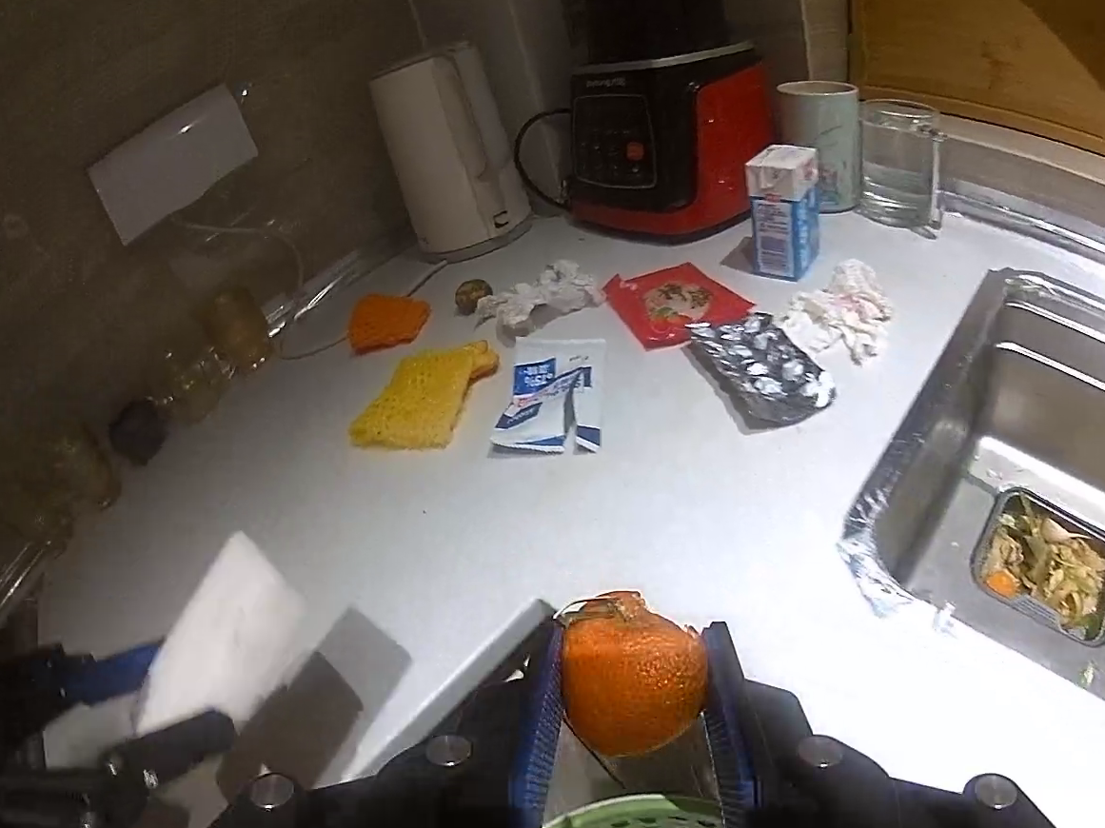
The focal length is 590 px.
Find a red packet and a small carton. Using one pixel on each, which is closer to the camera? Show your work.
Red packet: at (659, 304), depth ≈ 46.6 cm
Small carton: at (780, 174), depth ≈ 40.0 cm
Depths: 40.0 < 46.6
Closer: small carton
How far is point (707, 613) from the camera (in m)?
0.28
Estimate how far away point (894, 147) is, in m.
0.47
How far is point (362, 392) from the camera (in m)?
0.48
